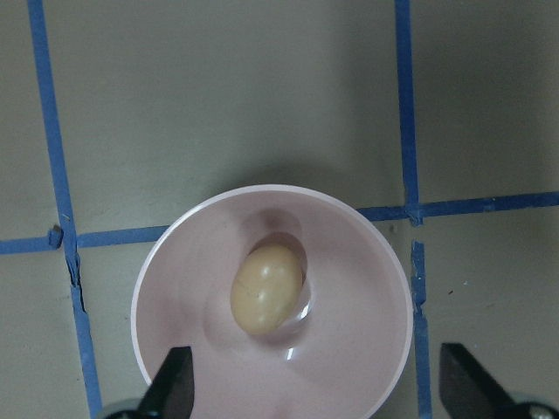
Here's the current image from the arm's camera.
Getting the TCP in line with the egg takes two centimetres to the left and one centimetre up.
From the fingertips, the distance to the pink bowl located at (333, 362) comes to ten centimetres.
